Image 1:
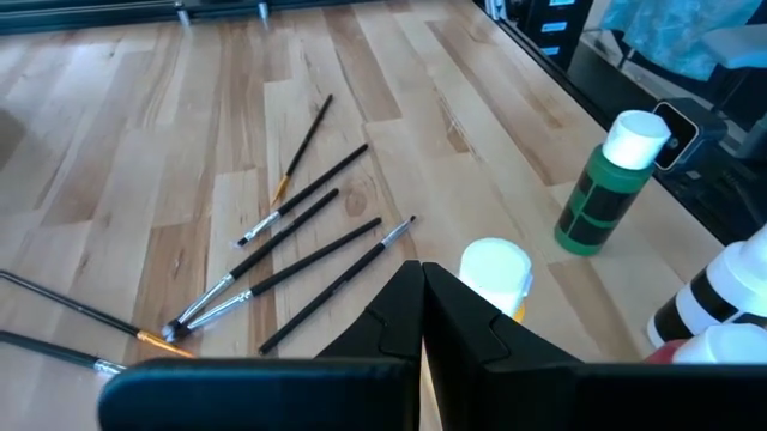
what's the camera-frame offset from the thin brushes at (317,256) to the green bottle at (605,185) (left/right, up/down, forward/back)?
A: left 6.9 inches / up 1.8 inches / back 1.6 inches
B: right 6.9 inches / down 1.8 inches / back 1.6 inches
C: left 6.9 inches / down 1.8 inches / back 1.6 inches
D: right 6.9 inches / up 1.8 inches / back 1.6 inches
D
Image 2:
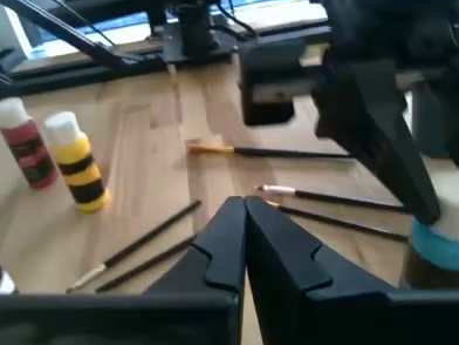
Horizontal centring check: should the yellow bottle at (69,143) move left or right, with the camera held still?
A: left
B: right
B
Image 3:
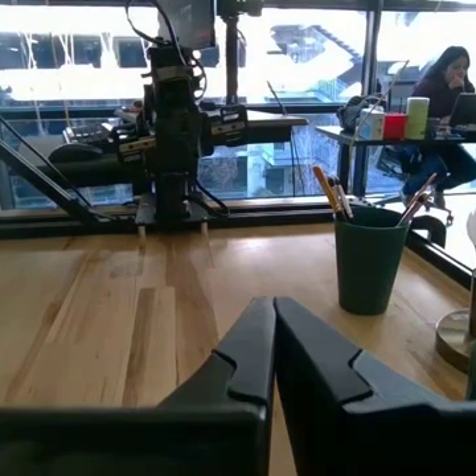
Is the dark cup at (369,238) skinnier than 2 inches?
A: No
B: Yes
A
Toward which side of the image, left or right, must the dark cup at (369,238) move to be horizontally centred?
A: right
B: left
B
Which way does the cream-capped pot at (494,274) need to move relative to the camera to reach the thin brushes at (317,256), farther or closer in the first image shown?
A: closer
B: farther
B
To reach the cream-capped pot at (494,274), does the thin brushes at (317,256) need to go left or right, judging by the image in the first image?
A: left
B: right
B
